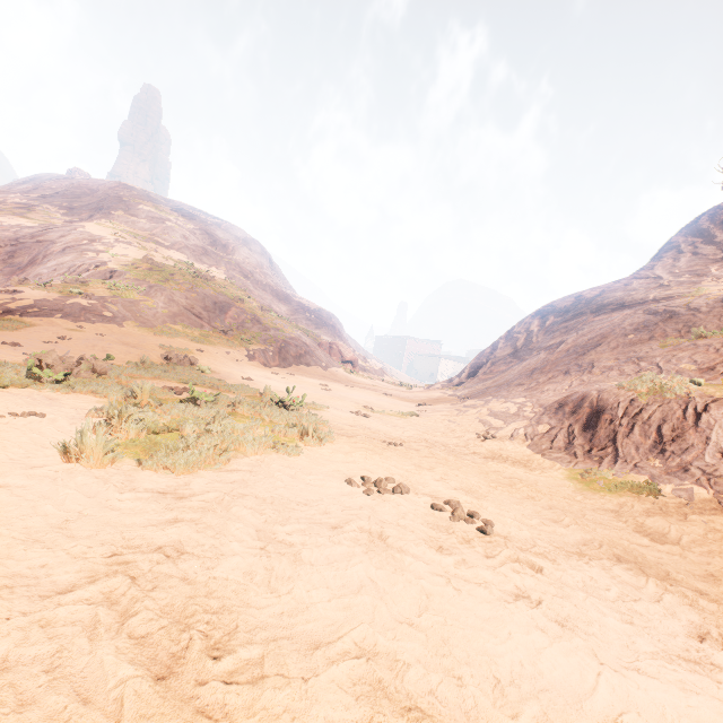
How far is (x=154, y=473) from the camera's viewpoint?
3.64 metres

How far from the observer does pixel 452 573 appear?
2900mm

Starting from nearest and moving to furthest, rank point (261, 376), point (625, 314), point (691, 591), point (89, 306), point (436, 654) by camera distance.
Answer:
point (436, 654), point (691, 591), point (261, 376), point (89, 306), point (625, 314)

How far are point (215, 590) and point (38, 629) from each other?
790 millimetres

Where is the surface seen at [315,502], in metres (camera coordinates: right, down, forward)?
(-0.47, 1.45, 3.71)

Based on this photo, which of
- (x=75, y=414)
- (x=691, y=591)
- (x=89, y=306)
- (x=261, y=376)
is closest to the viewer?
(x=691, y=591)

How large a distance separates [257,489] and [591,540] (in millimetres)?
3909

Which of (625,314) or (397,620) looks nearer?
(397,620)

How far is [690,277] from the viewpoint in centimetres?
2416

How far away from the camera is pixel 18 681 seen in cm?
142

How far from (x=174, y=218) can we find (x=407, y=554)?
6554 cm

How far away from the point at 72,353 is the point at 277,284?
2108 inches

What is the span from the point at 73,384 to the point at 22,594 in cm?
618

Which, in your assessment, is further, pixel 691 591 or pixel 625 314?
pixel 625 314

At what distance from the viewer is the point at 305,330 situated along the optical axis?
141 ft

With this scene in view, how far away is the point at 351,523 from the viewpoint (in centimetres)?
336

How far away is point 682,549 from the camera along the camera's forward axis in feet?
14.2

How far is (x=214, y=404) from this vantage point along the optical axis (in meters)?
7.56

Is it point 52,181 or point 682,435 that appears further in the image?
point 52,181

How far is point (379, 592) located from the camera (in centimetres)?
247

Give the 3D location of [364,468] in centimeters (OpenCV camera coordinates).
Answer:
(4, 160, 541)

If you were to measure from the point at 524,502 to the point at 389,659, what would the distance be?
4024 mm

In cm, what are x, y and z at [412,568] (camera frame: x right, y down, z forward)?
(40, 162, 282)
